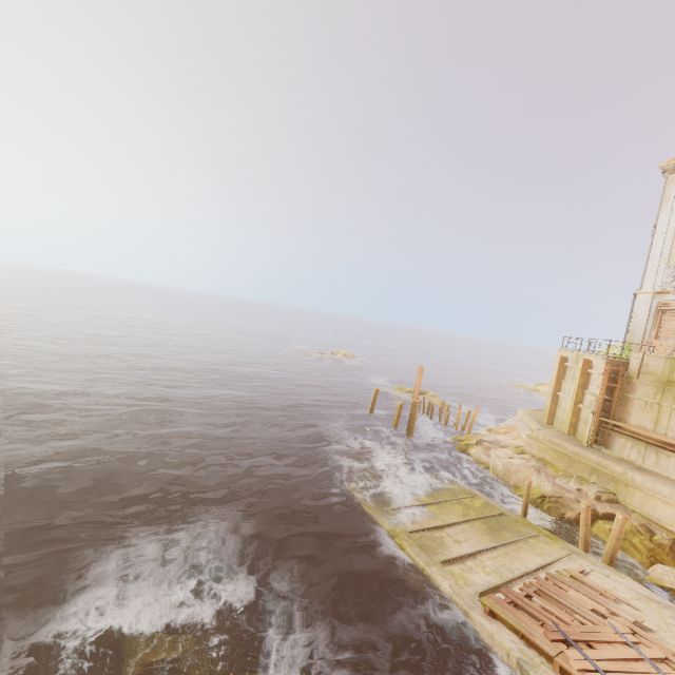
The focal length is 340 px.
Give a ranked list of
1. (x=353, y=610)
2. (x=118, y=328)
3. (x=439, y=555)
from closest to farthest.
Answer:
(x=353, y=610), (x=439, y=555), (x=118, y=328)

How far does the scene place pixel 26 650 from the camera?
26.2 feet

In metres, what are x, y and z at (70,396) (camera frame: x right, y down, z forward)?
(-19.19, 4.20, 24.22)

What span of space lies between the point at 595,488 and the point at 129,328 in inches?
2643

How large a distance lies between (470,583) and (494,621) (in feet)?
4.98

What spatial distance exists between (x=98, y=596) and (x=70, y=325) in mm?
57624

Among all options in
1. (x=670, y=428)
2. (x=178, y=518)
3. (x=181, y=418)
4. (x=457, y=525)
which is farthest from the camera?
(x=181, y=418)

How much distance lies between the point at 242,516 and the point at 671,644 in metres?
14.0

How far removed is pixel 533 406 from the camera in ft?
160

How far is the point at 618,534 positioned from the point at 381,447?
41.4 ft

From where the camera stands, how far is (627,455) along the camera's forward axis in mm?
17562

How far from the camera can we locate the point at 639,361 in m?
17.8

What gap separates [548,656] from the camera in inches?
332

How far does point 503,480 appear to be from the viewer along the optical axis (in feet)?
63.4

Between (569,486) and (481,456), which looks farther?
(481,456)

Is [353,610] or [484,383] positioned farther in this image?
[484,383]

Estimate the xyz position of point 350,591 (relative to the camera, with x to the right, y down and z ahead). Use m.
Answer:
(0.43, 8.36, 11.12)

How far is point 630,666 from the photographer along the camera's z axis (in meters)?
8.00

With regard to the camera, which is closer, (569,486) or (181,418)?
(569,486)

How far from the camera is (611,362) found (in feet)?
61.5

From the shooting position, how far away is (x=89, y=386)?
26844mm

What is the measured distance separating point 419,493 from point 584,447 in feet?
32.4

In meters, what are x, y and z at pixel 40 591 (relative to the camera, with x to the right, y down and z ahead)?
(-8.34, 7.13, 9.48)
